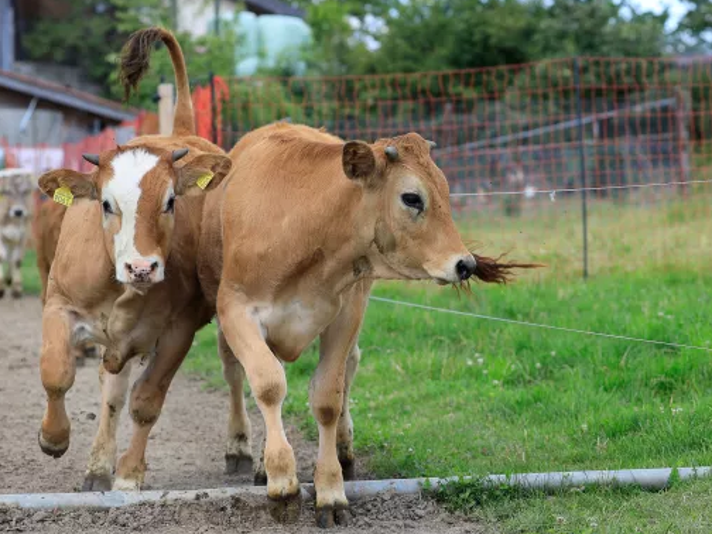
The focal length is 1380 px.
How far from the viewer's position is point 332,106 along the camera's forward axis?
68.6 ft

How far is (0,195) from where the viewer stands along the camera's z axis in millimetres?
17280

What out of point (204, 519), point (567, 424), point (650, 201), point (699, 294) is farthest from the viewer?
point (650, 201)

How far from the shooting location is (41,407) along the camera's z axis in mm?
9370

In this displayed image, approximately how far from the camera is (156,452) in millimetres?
7891

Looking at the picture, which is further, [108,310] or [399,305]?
[399,305]

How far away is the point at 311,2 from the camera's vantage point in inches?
2199

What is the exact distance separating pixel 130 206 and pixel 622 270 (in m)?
6.68

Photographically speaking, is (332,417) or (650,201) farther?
(650,201)

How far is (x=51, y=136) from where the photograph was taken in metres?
28.1

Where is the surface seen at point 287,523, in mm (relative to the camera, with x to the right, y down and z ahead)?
(-295, 1107, 6027)

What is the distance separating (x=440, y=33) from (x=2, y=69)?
9985 mm

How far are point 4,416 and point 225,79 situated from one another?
19.9 feet

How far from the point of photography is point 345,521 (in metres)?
6.06

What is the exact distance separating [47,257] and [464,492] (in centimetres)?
578

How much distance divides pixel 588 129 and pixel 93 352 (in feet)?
40.2

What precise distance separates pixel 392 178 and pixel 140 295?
151 cm

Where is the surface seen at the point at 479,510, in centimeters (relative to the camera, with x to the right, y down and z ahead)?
(54, 106, 601)

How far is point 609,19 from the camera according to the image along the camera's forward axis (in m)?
31.3

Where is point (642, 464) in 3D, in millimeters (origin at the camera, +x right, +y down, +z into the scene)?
(1338, 922, 6449)

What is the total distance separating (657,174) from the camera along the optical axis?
17714 mm

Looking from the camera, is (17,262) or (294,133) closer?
(294,133)

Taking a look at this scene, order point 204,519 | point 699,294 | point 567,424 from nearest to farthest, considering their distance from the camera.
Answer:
point 204,519
point 567,424
point 699,294
